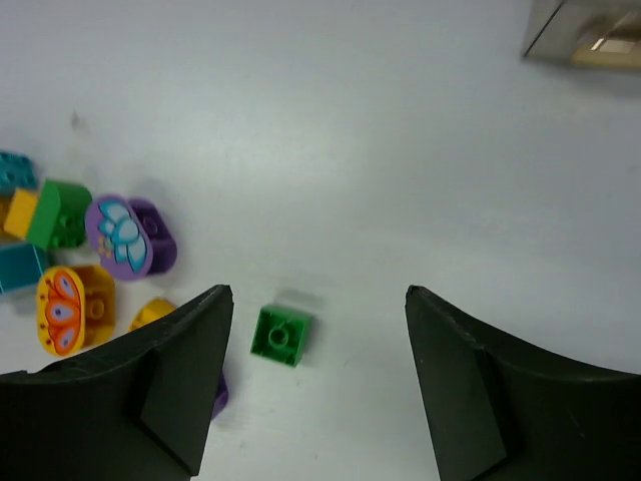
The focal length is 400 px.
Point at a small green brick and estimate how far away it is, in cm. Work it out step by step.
Location: (56, 227)
Edge pixels: (54, 248), (65, 183)
Size in pixels = sqrt((65 - 54)^2 + (248 - 183)^2) = 66 px
Real size: about 4.7 cm
Distance = focal length * real size / size in pixels = 400 * 4.7 / 66 = 28.5 cm
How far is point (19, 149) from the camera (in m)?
0.315
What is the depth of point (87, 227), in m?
0.269
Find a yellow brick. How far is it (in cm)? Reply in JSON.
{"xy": [23, 204], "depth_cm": 27.7}
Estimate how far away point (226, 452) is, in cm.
28.2
